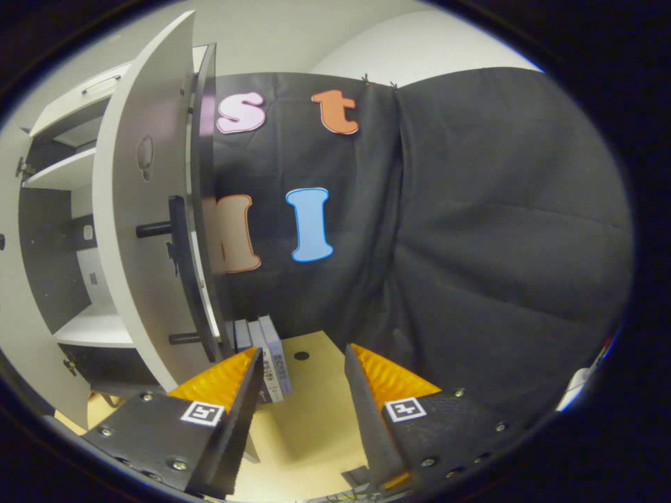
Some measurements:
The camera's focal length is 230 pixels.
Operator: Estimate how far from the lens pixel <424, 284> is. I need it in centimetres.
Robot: 77.9 centimetres or so.
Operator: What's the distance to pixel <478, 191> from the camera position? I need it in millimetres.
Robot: I'd say 570 millimetres.
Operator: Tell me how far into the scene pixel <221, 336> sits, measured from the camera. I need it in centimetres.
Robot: It's roughly 32.2 centimetres from the lens.
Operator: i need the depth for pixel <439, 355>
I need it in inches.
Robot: 27.8 inches.
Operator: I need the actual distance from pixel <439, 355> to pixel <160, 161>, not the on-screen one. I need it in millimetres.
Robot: It's about 966 millimetres.
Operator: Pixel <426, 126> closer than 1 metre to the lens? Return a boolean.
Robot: true
